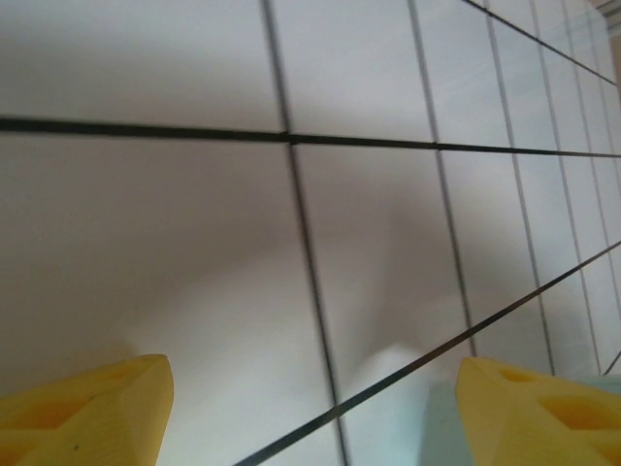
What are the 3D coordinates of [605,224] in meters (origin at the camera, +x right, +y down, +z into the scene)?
(0.313, -0.011, 0.399)

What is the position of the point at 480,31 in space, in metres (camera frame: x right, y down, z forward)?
(0.117, -0.138, 0.258)

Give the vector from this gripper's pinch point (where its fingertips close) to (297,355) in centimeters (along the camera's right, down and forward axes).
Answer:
(-0.5, 0.7, 3.6)

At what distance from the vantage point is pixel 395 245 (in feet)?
0.56

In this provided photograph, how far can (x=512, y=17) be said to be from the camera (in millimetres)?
299

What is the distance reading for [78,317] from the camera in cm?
9.1

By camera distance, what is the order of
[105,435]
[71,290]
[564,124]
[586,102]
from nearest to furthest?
[105,435], [71,290], [564,124], [586,102]

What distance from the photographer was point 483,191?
0.23 meters

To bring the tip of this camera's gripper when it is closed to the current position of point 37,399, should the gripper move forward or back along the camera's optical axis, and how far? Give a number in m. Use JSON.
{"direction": "back", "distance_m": 0.024}

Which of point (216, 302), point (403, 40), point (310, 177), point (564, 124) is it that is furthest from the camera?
point (564, 124)

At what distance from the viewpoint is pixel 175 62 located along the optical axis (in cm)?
11.4

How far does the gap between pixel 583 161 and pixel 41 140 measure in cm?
44.3

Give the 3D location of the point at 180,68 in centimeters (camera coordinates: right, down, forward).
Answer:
(-3.9, -5.0, 11.5)

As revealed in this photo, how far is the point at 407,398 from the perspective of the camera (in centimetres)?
16.3

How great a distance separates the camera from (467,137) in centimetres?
22.6

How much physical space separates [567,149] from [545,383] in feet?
1.14

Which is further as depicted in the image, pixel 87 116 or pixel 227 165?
pixel 227 165

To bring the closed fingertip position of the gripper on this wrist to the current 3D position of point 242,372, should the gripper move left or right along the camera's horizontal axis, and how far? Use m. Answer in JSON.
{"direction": "left", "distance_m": 0.022}

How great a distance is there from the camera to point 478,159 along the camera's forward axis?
9.14 inches

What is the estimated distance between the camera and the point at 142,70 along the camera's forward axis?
0.354 feet

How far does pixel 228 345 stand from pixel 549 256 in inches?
10.59

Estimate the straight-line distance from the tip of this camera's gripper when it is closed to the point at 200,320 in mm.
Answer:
38

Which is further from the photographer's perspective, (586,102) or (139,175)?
(586,102)

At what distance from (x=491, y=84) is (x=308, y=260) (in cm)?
20.5

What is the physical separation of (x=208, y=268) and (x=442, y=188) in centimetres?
13.8

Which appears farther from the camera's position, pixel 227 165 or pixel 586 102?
pixel 586 102

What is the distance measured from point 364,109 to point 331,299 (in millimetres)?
85
